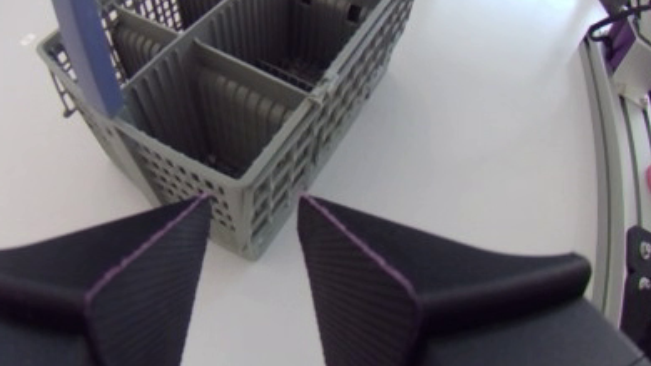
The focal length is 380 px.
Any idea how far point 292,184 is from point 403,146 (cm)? ~12.2 cm.
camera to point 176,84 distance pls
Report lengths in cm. ~18.0 cm.
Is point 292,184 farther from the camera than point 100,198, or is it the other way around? Point 100,198.
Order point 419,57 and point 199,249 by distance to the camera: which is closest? Point 199,249.
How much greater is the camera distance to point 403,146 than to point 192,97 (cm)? ~9.7 cm.
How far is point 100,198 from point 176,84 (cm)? ~12.5 cm.
